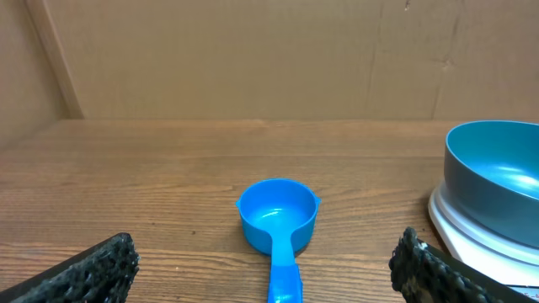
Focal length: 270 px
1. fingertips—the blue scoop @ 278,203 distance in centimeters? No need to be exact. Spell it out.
Twenty-five centimetres.
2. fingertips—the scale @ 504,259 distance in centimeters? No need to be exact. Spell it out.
Twenty-eight centimetres.
